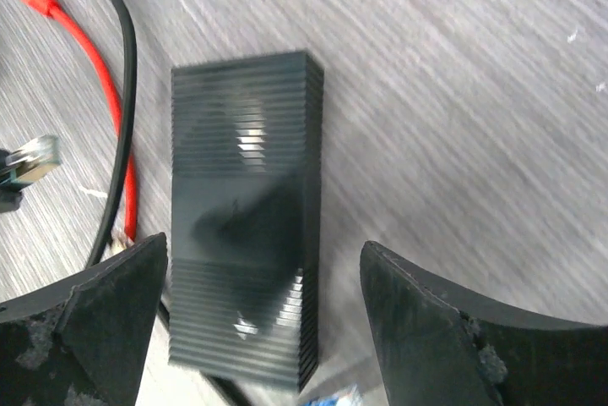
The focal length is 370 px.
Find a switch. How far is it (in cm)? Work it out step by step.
Position in the image: (244, 211)
Endpoints: (240, 381), (246, 57)
Size in pixels = sqrt((246 - 240)**2 + (381 - 57)**2) = 324 px
Real size ~ 13.8 cm
Depth = focal length * real size / size in pixels = 370 * 13.8 / 324 = 15.8 cm
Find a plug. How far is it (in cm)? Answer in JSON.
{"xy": [29, 162], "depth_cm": 13.2}
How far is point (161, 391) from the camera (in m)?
0.21
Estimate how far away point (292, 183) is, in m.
0.15
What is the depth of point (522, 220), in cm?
14.1
